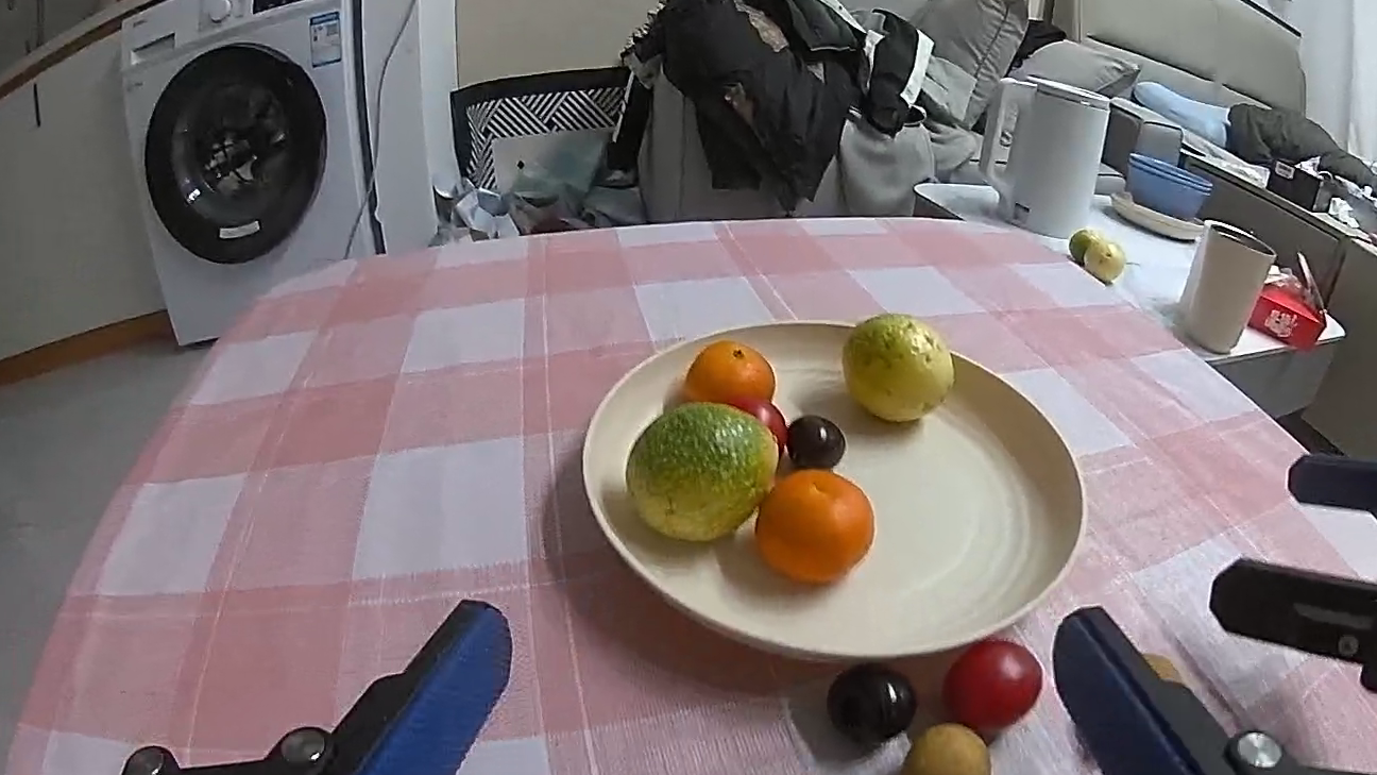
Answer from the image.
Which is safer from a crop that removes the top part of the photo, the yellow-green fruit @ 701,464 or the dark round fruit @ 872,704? the dark round fruit
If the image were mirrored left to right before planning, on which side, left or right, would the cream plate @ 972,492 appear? left
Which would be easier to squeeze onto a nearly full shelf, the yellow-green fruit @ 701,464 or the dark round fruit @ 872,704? the dark round fruit
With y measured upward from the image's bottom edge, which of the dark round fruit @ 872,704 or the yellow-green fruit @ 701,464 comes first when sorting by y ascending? the dark round fruit
